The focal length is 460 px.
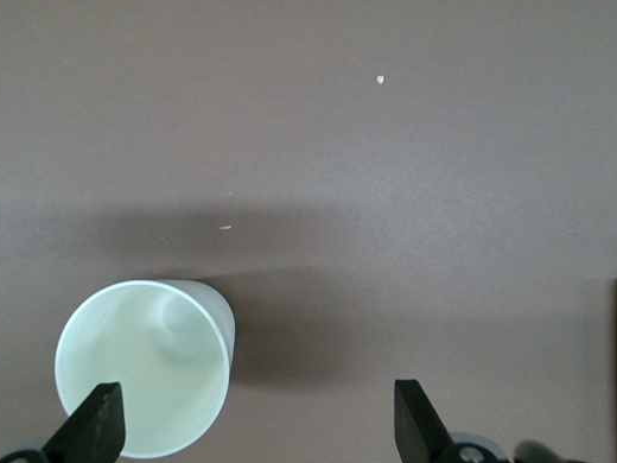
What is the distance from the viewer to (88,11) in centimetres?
27.1

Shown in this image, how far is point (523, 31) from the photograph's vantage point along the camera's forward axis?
269mm

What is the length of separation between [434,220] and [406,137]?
2.03 inches

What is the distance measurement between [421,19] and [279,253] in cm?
16.2

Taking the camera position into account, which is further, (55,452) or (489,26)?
(489,26)

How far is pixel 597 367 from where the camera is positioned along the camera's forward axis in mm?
272

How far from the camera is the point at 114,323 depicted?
0.235 m

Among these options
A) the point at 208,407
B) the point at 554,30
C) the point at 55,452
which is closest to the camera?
the point at 55,452

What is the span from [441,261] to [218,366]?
0.471 ft

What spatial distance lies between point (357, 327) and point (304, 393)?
0.051 metres

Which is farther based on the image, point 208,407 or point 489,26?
point 489,26

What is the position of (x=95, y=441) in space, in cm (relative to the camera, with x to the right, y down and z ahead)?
(-6.0, 5.9, 12.6)

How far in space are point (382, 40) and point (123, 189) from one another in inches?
7.03

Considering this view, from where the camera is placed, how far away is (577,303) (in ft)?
0.891

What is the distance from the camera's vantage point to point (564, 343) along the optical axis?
27.2 centimetres

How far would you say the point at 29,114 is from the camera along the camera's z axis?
273 millimetres

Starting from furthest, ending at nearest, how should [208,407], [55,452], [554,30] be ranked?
[554,30], [208,407], [55,452]

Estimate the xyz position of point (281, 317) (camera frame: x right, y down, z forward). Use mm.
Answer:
(-16, 51, 274)

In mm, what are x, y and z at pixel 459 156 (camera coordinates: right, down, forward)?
(88, -44, 271)

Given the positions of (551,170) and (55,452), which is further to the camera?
(551,170)

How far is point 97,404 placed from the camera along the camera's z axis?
13.1 centimetres

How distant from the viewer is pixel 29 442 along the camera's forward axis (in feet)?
0.910

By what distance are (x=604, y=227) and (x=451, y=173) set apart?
9.3cm
